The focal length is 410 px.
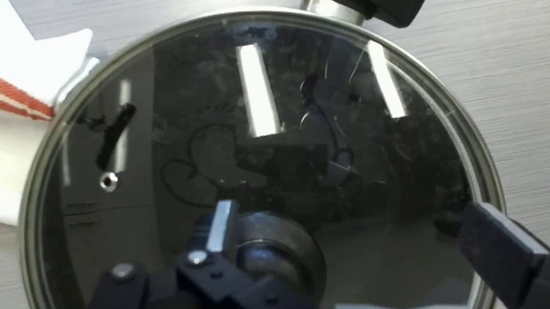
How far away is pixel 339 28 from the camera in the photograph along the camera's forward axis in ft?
0.655

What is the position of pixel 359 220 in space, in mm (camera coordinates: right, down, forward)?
(43, 34, 209)

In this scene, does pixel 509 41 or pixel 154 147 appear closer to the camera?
pixel 154 147

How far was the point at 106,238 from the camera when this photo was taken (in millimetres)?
212

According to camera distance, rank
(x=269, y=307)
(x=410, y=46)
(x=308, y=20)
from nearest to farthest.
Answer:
(x=269, y=307) < (x=308, y=20) < (x=410, y=46)

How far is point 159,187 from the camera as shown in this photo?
209 mm

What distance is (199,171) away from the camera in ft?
0.681

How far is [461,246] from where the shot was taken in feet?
0.528

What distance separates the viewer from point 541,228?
33.5 cm

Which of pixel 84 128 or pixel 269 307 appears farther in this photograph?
pixel 84 128

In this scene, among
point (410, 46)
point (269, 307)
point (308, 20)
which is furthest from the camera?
point (410, 46)

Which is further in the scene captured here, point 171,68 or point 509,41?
point 509,41

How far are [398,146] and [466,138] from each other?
0.033 meters

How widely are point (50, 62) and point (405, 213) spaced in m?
0.223

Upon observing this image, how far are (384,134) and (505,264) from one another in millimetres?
88

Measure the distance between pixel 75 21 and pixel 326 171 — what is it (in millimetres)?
213

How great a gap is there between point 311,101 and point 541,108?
0.223m

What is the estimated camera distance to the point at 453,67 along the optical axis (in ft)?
1.043

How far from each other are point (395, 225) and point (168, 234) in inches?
4.57

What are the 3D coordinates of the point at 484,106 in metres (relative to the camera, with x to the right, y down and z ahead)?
(0.161, -0.037, 0.322)

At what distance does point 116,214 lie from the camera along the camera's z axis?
8.30 inches

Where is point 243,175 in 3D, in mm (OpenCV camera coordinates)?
(-16, 11, 207)

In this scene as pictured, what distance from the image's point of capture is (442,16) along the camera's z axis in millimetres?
314
